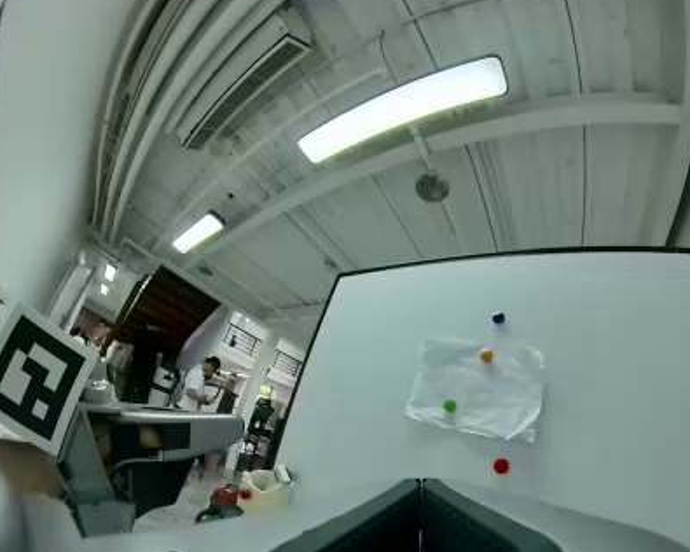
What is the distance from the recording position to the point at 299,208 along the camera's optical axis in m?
2.46

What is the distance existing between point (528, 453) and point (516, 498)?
92 mm

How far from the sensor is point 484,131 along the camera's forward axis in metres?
1.34

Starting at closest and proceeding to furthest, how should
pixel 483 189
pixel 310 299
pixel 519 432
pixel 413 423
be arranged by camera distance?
pixel 519 432 < pixel 413 423 < pixel 483 189 < pixel 310 299

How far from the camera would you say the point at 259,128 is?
6.461 feet

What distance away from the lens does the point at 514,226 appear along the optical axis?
1873 mm

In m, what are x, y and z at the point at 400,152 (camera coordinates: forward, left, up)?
(1.672, -0.321, 0.802)

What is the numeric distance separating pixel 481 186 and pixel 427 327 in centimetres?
156.7

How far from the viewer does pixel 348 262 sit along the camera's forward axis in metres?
2.84

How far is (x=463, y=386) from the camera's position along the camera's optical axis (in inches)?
19.79

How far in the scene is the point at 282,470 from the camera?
626 millimetres

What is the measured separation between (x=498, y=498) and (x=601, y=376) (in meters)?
0.33

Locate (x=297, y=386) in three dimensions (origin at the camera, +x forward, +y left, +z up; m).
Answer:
(0.822, 0.165, -0.347)

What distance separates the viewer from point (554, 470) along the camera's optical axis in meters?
0.28

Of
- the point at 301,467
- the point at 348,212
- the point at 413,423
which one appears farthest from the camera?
the point at 348,212

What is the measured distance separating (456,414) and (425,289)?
38.5 cm

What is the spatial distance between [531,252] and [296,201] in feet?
6.50

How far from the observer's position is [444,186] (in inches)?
57.82

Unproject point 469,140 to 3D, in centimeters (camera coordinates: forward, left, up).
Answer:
(141.7, -67.0, 83.4)

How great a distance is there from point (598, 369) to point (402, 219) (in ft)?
6.41

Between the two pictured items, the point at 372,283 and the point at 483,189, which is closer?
the point at 372,283

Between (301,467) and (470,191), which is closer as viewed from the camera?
(301,467)

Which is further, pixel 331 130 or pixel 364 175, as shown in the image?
pixel 364 175
